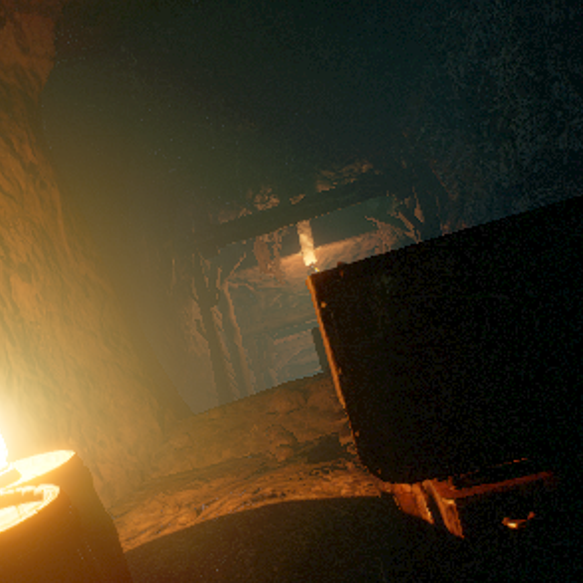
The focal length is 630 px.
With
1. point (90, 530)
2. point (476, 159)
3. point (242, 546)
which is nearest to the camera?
point (90, 530)

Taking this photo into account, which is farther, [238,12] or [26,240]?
[238,12]

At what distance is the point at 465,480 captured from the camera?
2.45 m

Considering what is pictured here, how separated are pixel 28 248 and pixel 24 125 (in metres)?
1.20

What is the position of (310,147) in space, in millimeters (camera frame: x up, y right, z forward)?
(2337, 248, 11388)

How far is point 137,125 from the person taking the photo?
934 centimetres

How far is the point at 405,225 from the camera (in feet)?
44.8

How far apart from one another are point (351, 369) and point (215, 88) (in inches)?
297

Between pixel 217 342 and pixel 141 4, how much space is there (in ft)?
19.8

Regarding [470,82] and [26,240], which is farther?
[470,82]

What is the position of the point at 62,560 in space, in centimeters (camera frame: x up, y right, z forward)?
(-76, -65, 165)

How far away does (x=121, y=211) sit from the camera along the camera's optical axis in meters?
8.90

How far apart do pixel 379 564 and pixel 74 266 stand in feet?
14.5

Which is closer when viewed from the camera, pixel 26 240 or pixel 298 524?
pixel 298 524

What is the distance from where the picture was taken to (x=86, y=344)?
603 cm

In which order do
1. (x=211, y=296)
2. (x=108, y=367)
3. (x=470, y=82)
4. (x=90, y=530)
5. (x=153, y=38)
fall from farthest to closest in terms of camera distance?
(x=211, y=296) → (x=470, y=82) → (x=153, y=38) → (x=108, y=367) → (x=90, y=530)

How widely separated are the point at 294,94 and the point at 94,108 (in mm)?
2839

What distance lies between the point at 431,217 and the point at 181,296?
4.53 m

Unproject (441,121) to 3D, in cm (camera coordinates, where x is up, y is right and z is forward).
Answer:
(248, 221, 1058)

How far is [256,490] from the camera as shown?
446 cm

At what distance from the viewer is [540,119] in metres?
7.43

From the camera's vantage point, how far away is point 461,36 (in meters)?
8.85

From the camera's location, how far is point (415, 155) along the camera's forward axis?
1175 cm
